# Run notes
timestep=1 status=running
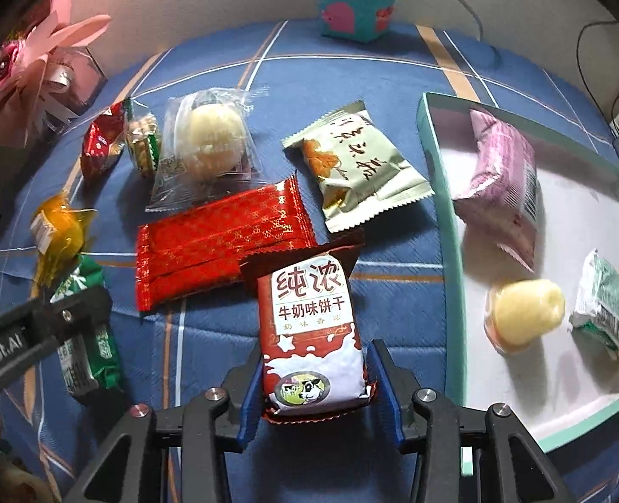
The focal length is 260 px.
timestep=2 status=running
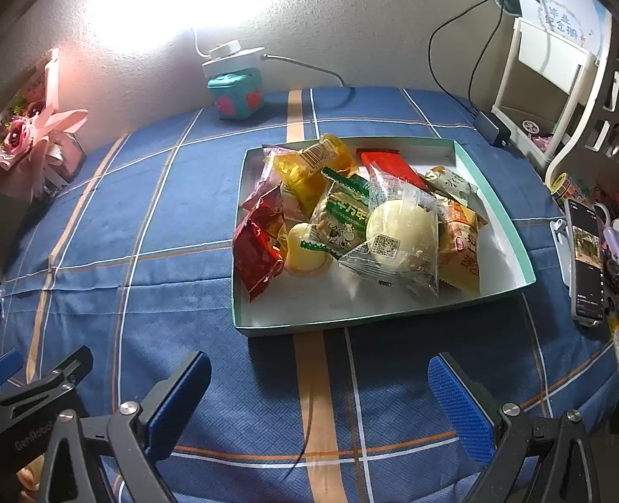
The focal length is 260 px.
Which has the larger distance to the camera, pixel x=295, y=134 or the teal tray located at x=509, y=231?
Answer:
Pixel x=295, y=134
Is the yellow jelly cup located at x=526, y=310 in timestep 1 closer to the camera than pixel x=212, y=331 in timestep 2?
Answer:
Yes
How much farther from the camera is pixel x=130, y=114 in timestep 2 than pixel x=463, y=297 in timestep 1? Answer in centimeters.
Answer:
34.9 cm
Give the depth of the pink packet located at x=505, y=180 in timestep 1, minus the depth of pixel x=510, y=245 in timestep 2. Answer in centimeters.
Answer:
-12.2 cm
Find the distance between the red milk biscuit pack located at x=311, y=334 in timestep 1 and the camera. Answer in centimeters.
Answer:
Around 9.6 cm
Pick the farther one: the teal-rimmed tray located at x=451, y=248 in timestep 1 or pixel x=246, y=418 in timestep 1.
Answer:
The teal-rimmed tray located at x=451, y=248 in timestep 1
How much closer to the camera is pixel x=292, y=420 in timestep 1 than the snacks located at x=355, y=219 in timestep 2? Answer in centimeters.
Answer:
13.1 cm
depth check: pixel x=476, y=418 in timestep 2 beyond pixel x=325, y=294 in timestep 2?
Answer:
No
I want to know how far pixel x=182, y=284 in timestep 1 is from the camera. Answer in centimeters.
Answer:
Around 13.8 cm
